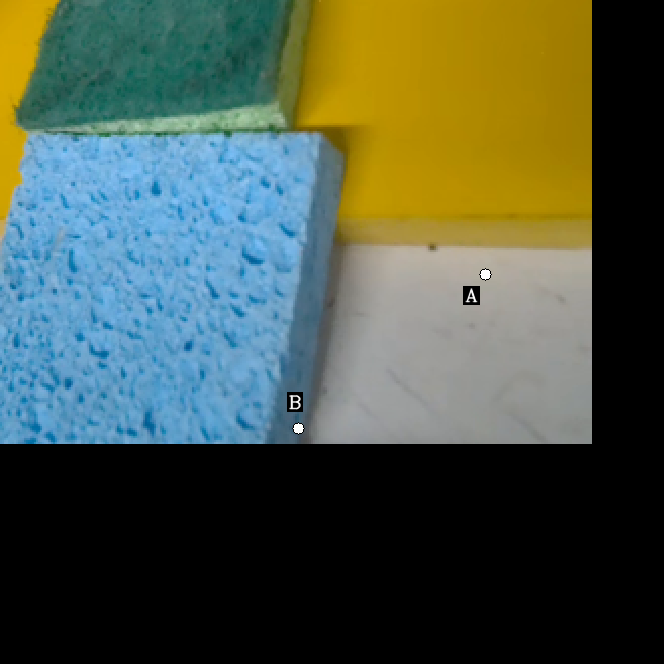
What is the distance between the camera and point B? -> 0.099 m
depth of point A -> 0.105 m
